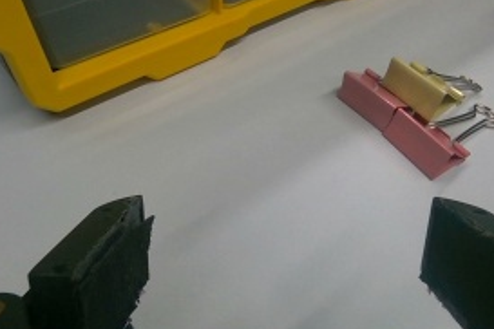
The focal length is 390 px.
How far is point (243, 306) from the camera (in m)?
0.18
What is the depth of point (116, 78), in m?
0.24
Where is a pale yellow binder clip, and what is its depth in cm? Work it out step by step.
Position in the image: (427, 89)
Opposite edges: (382, 79), (460, 102)
Apparent span = sqrt((460 - 382)^2 + (102 - 79)^2) = 81 px
Physical span: about 4.7 cm
Distance from the camera = focal length * physical span / apparent span = 390 * 4.7 / 81 = 22.6 cm
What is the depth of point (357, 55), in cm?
29.4
